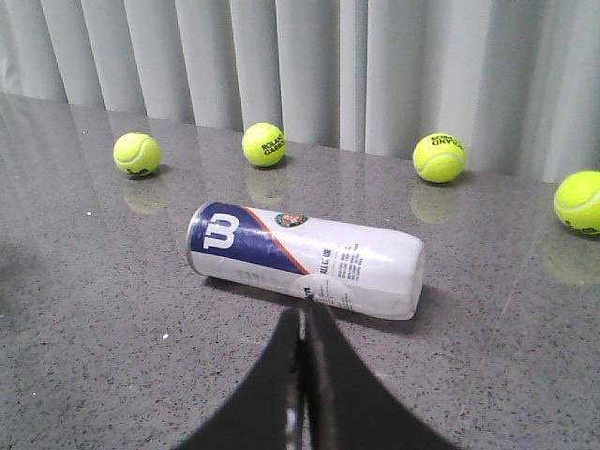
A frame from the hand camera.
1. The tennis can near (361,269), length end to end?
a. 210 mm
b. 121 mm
a
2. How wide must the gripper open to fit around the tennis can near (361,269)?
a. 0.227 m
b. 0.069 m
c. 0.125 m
b
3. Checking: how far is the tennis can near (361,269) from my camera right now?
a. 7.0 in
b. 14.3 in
b
